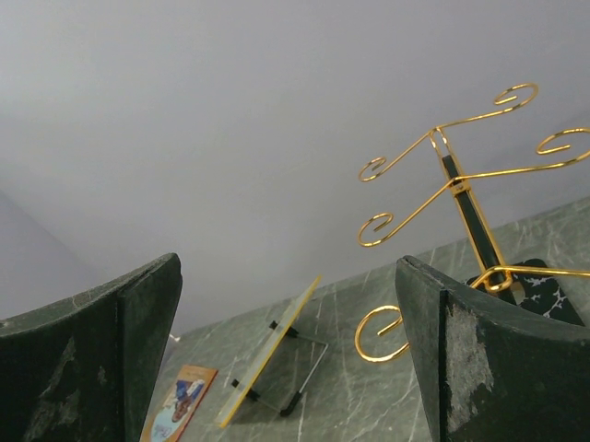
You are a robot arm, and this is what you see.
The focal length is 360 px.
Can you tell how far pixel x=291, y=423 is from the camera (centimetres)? Somewhere near 62.0 cm.
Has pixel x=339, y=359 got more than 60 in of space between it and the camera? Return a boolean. False
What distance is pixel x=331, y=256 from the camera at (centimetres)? I'd say 81.9 cm.
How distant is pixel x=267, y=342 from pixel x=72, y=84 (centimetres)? It's about 63.0 cm.
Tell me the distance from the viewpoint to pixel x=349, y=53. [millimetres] Looks like 573 mm.
